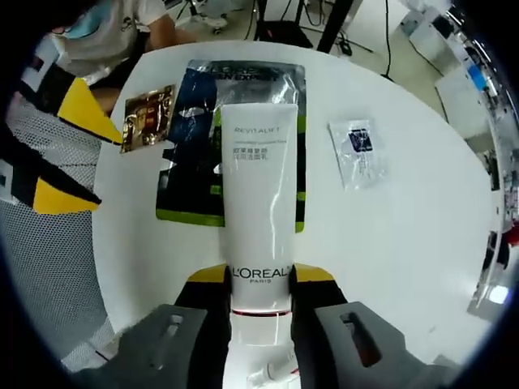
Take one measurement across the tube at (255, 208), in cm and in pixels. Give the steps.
Physical size: about 4.7 cm
Opposite edges: (224, 208), (294, 208)
Size in the image = 294 - 224 = 70 px
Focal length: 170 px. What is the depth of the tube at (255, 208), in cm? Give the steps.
Distance = focal length * physical size / size in the image = 170 * 4.7 / 70 = 11.4 cm
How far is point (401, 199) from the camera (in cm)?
13.3
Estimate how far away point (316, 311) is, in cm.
5.8
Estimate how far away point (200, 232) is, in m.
0.124
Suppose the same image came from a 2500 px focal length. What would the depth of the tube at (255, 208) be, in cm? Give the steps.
Distance = focal length * physical size / size in the image = 2500 * 4.7 / 70 = 167.9 cm
